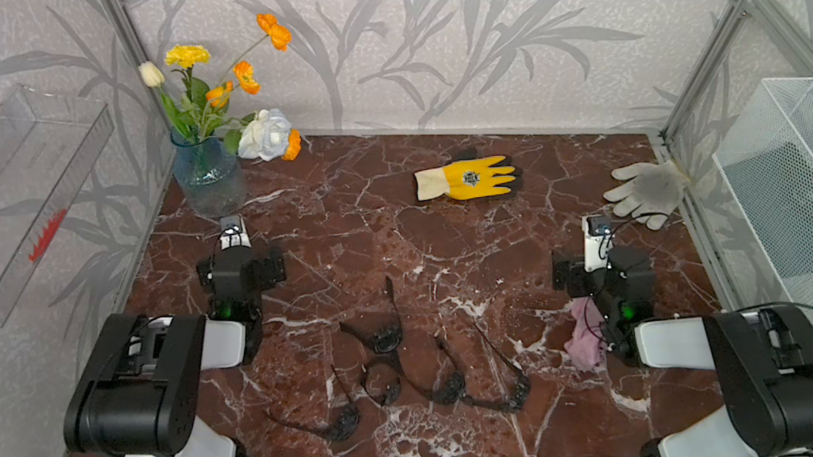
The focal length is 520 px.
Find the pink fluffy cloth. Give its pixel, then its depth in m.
(586, 345), 0.848 m
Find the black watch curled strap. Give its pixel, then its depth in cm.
(384, 380), 86.8 cm
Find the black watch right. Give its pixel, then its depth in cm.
(517, 402), 80.3 cm
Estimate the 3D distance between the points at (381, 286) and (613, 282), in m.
0.417
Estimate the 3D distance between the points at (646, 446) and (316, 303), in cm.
56.7
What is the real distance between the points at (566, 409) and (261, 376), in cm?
50.8
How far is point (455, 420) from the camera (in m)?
0.827
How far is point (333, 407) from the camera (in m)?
0.840
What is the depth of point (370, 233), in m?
1.059
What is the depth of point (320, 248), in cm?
103.7
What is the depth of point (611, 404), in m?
0.844
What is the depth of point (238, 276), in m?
0.720
